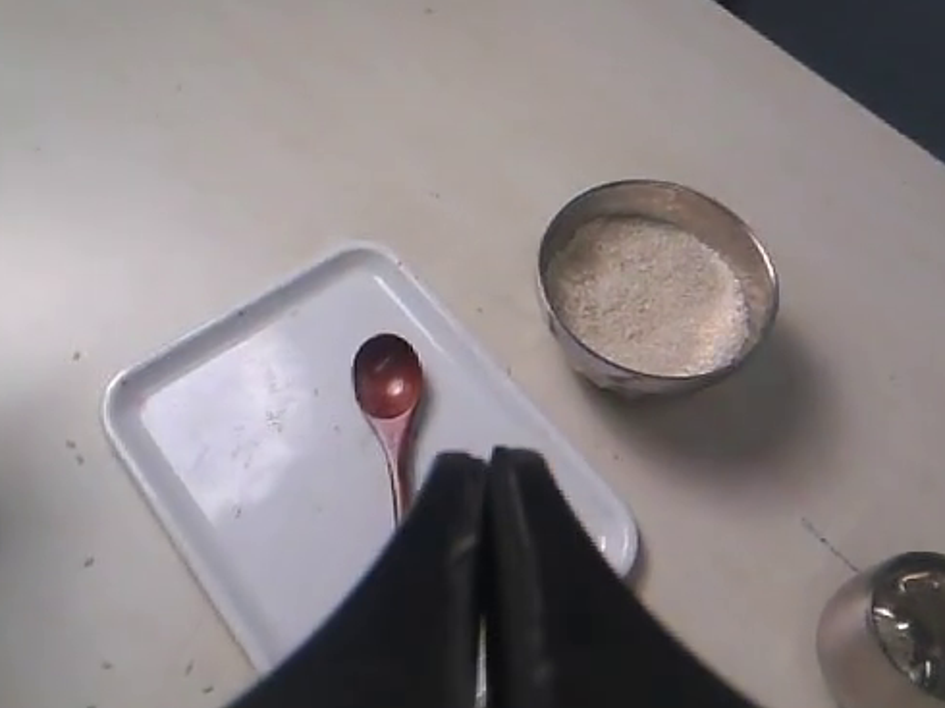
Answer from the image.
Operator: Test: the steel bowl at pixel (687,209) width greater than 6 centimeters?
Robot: yes
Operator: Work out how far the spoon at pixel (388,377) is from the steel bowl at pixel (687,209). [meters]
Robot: 0.209 meters
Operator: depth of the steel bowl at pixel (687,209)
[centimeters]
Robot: 58.6 centimeters
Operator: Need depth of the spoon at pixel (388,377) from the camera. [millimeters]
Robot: 547 millimeters
